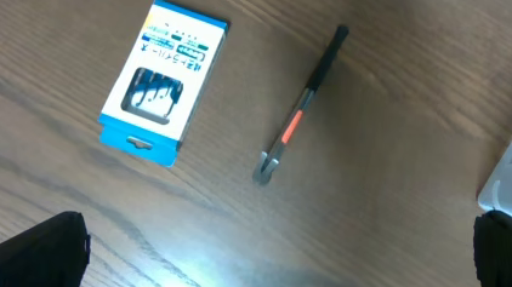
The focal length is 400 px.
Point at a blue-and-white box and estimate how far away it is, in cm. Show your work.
Pixel: (148, 112)
Edge pixels: (131, 153), (188, 11)
Apparent span = √((188 - 131)² + (153 - 11)²) = 153 px
Real span ≈ 14.9 cm
Distance = focal length × real span / apparent span = 400 × 14.9 / 153 = 39.0 cm
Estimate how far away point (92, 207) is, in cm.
36.7
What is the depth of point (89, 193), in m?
0.369
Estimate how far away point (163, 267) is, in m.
0.360
